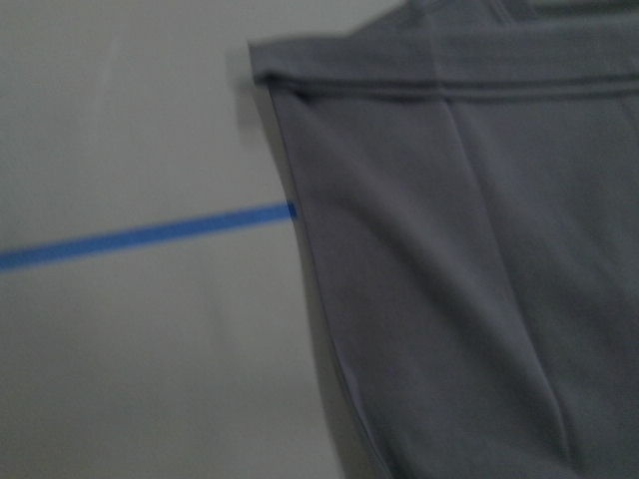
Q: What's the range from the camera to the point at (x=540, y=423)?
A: ~8.8 inches.
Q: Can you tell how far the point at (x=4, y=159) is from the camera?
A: ~9.5 inches.
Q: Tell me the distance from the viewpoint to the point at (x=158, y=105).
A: ~10.1 inches.
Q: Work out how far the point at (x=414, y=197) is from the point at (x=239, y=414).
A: ~5.6 inches.
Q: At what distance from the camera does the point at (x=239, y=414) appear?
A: ~8.6 inches.
